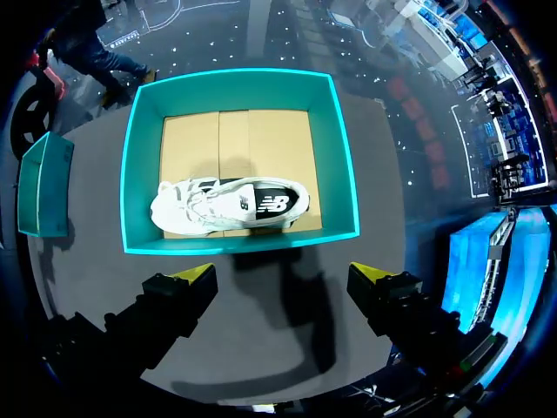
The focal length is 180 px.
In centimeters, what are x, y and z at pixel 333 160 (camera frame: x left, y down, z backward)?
(-9.3, -7.3, -32.2)

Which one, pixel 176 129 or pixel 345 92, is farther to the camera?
pixel 345 92

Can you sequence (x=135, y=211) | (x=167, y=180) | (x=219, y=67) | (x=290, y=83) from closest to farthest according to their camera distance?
1. (x=135, y=211)
2. (x=290, y=83)
3. (x=167, y=180)
4. (x=219, y=67)

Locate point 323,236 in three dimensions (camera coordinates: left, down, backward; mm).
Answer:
(-60, 52, -265)

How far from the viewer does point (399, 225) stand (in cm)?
45.1

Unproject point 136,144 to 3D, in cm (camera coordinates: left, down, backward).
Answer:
(25.8, -10.0, -23.9)

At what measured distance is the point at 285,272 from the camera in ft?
1.247

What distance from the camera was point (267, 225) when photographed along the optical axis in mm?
285

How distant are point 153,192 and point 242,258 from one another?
0.769 feet

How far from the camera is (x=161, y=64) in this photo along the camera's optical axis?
0.359 m

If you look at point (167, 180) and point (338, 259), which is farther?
point (338, 259)

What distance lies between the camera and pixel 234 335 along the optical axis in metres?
0.343

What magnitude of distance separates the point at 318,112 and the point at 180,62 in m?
0.443

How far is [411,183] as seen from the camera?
0.627m

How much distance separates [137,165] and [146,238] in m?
0.134

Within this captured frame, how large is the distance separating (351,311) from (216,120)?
1.897ft

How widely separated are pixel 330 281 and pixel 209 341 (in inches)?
13.28

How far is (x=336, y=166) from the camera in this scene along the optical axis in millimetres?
313

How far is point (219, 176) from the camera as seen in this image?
1.204 feet

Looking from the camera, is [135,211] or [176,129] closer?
[135,211]

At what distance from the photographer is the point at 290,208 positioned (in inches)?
13.32

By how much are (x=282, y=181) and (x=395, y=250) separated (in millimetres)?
393

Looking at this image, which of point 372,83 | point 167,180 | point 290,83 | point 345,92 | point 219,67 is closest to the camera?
point 290,83
